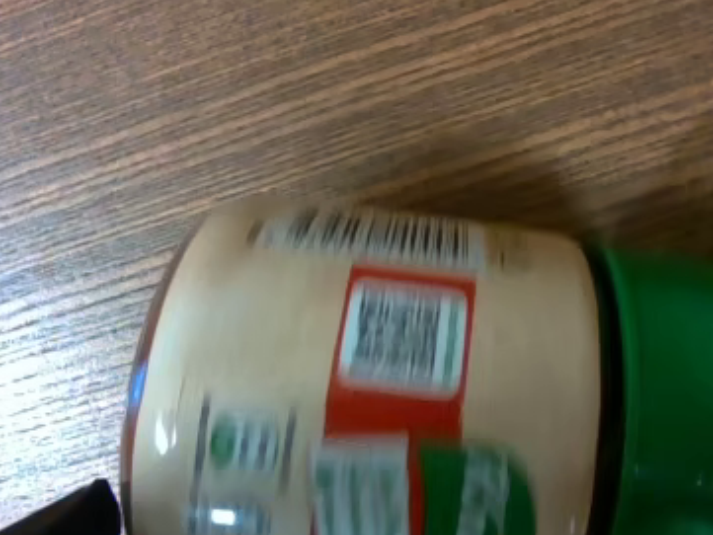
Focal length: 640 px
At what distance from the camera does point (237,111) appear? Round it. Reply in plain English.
From where the picture was taken, point (237,111) is about 14 cm away.
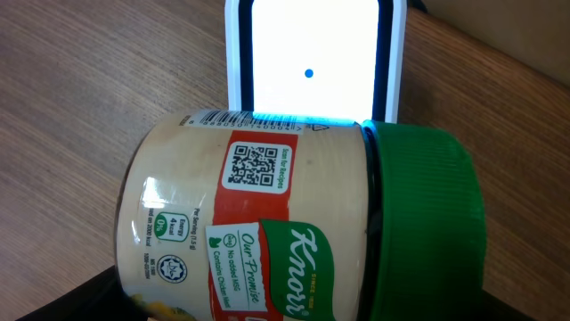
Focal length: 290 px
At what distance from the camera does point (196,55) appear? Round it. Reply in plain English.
From where the picture was taken, point (196,55) is about 23 cm away.
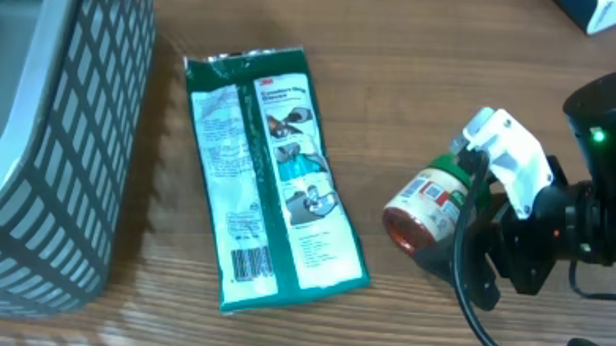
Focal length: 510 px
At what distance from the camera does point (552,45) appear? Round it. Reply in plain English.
From where the picture was taken, point (552,45) is about 64 cm away.
